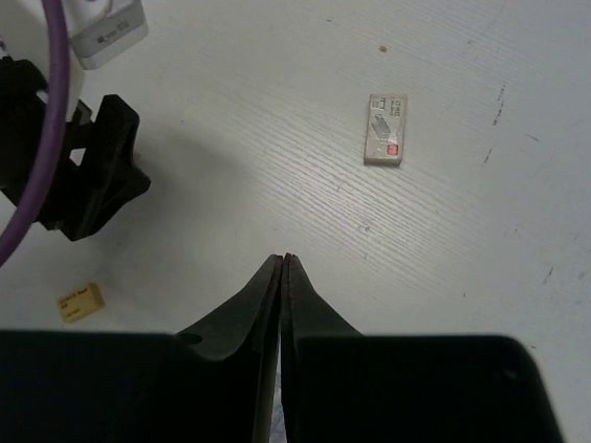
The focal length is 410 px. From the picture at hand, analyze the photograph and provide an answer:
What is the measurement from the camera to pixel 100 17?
7.18 inches

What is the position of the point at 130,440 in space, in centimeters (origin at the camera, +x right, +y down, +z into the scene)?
(-1.2, 1.6, 3.0)

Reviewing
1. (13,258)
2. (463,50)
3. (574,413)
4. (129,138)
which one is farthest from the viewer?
(13,258)

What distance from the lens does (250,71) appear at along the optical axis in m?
0.36

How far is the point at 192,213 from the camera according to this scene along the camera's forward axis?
354 millimetres

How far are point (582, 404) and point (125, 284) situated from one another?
1.218ft

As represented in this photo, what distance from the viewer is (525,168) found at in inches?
12.80

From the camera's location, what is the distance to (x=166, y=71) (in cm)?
37.6

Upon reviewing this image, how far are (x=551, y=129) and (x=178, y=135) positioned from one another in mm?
314

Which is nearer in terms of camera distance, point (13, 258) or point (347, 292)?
point (347, 292)

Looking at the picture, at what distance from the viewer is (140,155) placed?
368 millimetres

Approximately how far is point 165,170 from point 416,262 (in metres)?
0.23

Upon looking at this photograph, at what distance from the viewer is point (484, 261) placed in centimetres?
31.9

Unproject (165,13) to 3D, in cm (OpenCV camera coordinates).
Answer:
(-12.3, -19.7, 38.4)

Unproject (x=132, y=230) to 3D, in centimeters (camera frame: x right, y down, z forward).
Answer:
(-14.2, 0.8, 35.9)

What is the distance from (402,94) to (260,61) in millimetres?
130

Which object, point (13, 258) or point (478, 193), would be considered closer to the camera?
point (478, 193)

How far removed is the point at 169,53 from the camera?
0.38 metres

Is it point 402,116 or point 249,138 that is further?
point 249,138

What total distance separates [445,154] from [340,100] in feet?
0.33

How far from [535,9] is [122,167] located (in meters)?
0.36

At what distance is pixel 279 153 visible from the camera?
13.86 inches

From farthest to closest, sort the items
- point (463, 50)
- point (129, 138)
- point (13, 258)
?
1. point (13, 258)
2. point (463, 50)
3. point (129, 138)
